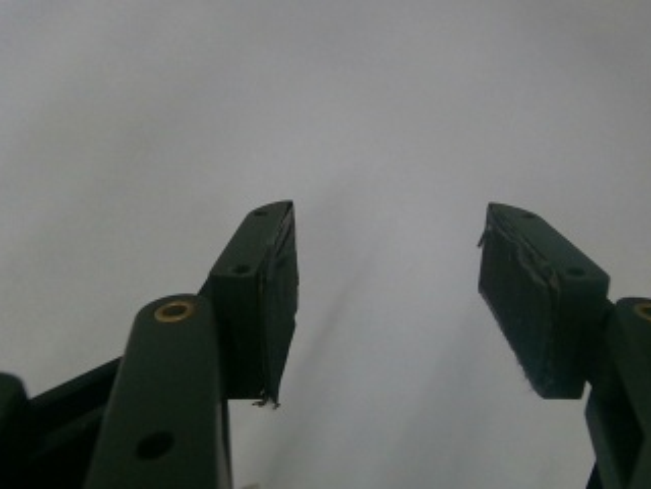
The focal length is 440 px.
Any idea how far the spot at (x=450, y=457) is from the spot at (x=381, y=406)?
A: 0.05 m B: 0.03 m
B
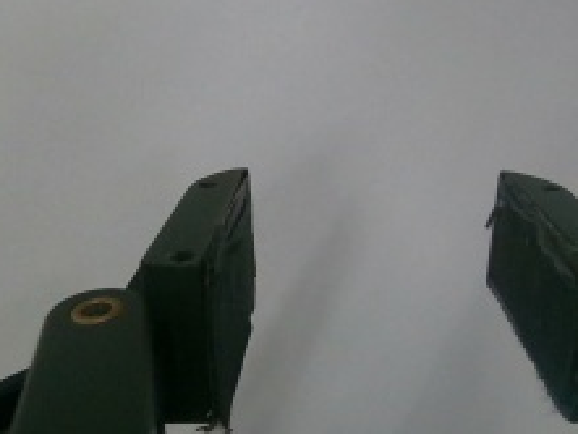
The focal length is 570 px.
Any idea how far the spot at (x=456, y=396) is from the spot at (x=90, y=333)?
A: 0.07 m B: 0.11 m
B
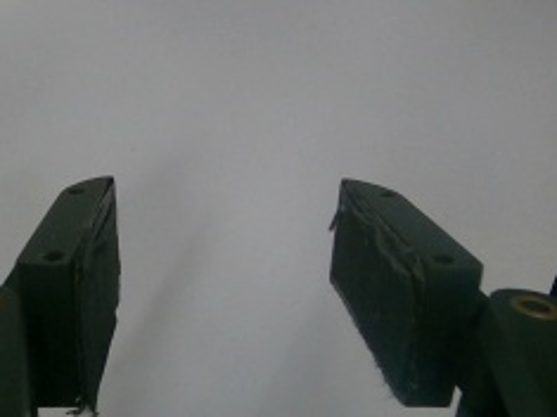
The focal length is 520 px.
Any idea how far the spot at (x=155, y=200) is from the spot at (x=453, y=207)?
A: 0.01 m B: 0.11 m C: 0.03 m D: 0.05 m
B
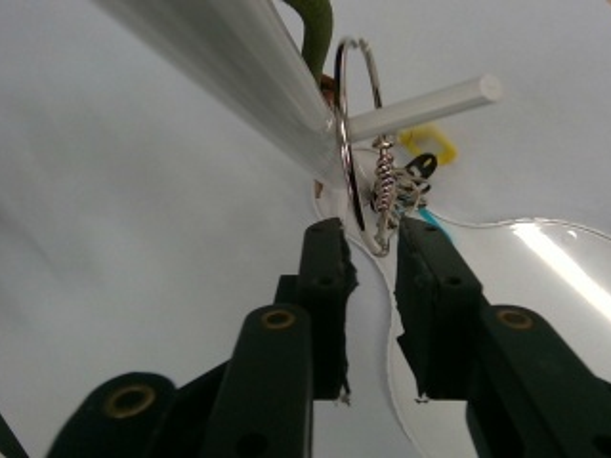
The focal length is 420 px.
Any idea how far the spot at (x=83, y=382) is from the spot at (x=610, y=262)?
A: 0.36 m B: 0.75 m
A
